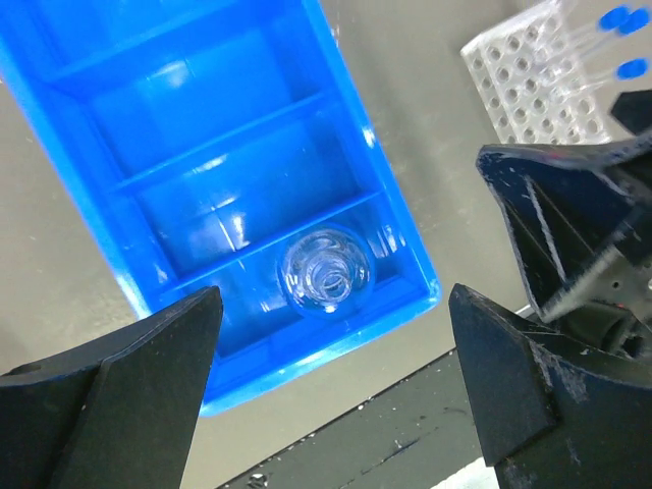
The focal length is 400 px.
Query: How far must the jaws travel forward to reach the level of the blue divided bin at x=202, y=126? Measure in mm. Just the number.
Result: 210
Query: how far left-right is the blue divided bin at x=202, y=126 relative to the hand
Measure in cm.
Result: left: 11.2
